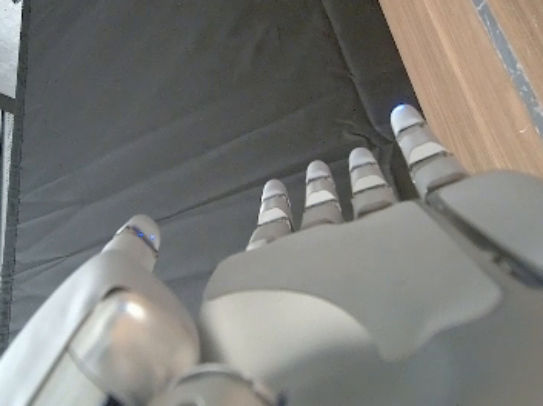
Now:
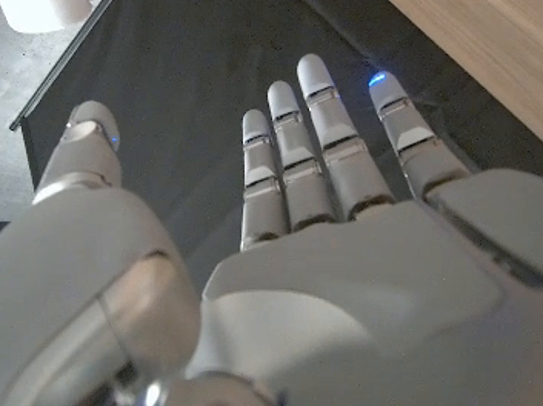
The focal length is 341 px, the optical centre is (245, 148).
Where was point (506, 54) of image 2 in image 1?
[454, 121]
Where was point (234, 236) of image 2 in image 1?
[184, 181]
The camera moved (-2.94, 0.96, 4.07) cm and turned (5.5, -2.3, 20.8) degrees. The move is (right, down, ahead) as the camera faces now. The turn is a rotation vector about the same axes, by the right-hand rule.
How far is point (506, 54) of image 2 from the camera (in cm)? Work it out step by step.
In image 1: (454, 121)
Lens distortion: small, but non-square pixels can throw off triangulation
Depth ≈ 34.4 cm
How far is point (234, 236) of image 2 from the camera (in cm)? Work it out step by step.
In image 1: (184, 181)
Lens distortion: small, but non-square pixels can throw off triangulation
Depth ≈ 52.7 cm
